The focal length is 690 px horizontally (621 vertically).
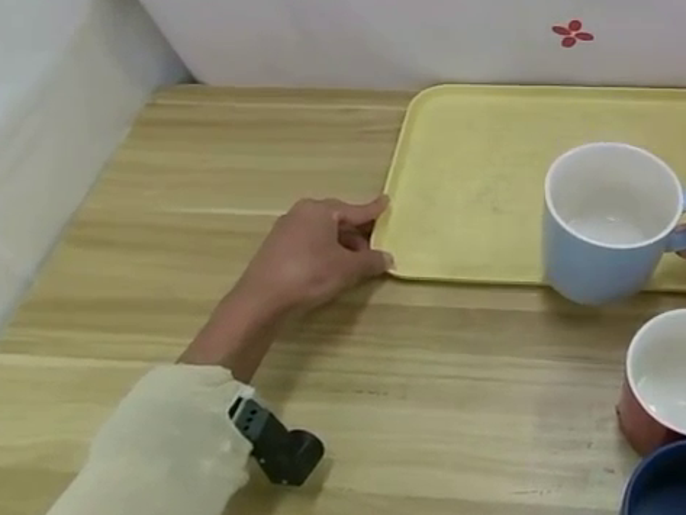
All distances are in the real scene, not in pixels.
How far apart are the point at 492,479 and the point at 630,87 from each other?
37.4cm

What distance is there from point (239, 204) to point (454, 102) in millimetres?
206

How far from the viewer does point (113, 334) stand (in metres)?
0.594

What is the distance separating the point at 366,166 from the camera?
62.8 centimetres

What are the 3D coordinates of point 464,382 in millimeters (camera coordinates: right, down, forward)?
(84, 96, 487)

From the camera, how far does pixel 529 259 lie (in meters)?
0.520

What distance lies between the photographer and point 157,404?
401mm

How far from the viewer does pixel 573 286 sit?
42.8 centimetres

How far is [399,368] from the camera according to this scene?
0.503m

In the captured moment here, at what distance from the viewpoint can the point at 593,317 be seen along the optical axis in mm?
475

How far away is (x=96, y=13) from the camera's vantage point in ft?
2.039

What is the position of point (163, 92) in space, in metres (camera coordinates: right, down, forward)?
(-0.167, -0.180, 0.727)

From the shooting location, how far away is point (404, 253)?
1.798 feet

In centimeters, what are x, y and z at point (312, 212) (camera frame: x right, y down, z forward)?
(-1.8, -3.4, 49.3)
